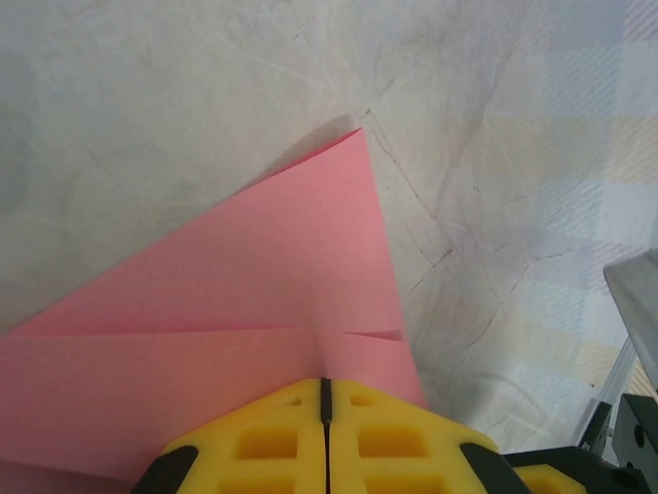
The real-world distance between the paper at pixel (267, 268) and point (233, 81) is approximately 33 millimeters.
Of point (527, 51) and the paper at pixel (267, 268), the one in front from the camera's view is the paper at pixel (267, 268).
Point (353, 145) appears at a camera distance of 86 millimeters.
Between point (542, 349) and point (103, 461), the one lying at greater depth is point (542, 349).
A straight line from point (527, 51) to point (233, 217) would be 130 millimeters long.
Going straight from point (296, 242) to point (103, 461) covers 48 millimeters.
In camera coordinates, point (296, 242) has a depth of 80 millimeters.
